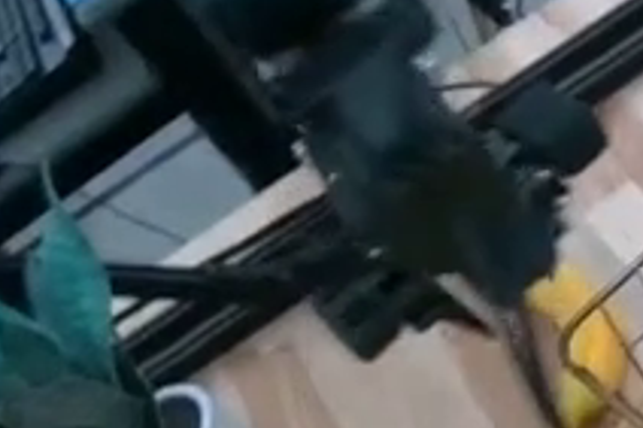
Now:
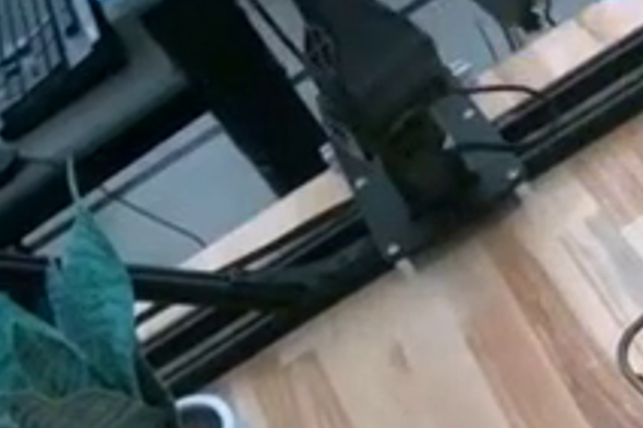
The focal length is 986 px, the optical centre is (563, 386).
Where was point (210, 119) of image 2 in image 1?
[189, 123]
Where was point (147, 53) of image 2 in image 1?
[121, 57]
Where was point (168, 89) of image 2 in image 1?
[143, 92]
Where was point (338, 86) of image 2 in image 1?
[304, 83]
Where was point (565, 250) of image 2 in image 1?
hidden
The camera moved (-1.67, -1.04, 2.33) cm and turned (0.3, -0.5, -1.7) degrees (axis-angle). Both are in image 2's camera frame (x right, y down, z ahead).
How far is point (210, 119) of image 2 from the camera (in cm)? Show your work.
Same point in image 1: (189, 123)
Lens distortion: small
With the camera's turn undone = (189, 123) rotated by (-0.3, 0.5, 1.7) degrees = (207, 119)
Shift in x = 207 - 210 = -3 px, too small to triangulate
Depth by eye: about 112.7 cm
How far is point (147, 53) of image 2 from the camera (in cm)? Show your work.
Same point in image 1: (121, 57)
Lens distortion: small
With the camera's turn undone = (121, 57) rotated by (-0.3, 0.5, 1.7) degrees = (142, 51)
Shift in x = 142 - 147 = -5 px, too small to triangulate
Depth by eye: about 112.3 cm
